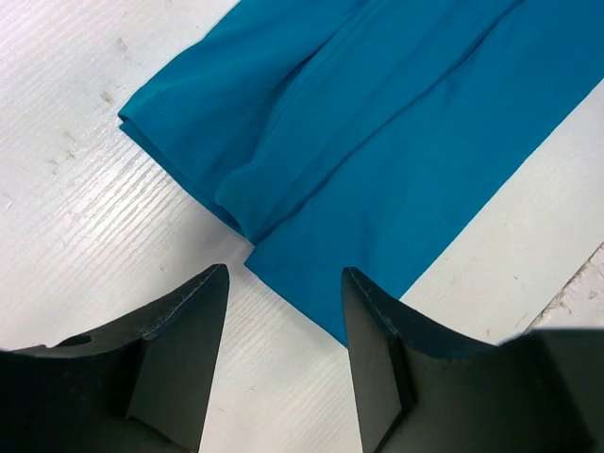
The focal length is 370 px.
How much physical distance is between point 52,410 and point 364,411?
0.265 feet

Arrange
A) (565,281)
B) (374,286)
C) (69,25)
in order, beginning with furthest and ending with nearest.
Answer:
(565,281) → (69,25) → (374,286)

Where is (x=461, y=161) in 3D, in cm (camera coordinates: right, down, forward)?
(11.3, -4.9, 25.5)

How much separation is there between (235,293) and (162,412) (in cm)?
15.4

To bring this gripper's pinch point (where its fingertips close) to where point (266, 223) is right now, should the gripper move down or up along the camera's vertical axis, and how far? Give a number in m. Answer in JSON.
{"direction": "up", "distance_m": 0.023}

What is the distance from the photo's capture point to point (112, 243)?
0.705ft

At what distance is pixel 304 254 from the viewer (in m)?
0.24

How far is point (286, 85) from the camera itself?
220 mm

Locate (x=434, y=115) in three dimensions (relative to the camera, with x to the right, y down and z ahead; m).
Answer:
(0.091, -0.078, 0.245)

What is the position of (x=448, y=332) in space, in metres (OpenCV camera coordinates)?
(0.033, 0.022, 0.082)

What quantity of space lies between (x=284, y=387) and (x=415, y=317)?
0.19 metres

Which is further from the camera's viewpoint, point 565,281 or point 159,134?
point 565,281

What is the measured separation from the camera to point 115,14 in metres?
0.20

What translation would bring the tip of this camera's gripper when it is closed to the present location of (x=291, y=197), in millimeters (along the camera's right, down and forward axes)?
(1, -39, 81)

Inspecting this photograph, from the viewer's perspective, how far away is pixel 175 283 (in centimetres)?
22.6

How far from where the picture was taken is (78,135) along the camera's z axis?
0.20 meters

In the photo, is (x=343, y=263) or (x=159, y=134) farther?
(x=343, y=263)

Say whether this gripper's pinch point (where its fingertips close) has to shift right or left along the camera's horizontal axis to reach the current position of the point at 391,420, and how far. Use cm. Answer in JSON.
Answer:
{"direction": "right", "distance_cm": 2.5}

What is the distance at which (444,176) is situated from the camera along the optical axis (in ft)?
0.83

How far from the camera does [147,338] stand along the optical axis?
7.7cm

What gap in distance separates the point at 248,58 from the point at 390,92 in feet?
0.30

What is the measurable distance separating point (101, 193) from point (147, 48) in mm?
86

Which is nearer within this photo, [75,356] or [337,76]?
[75,356]

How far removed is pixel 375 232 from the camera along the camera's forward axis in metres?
0.24

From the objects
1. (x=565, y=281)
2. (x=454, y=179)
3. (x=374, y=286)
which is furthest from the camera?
(x=565, y=281)

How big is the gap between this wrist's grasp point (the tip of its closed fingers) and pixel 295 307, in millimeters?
98

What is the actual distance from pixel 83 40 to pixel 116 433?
0.684ft
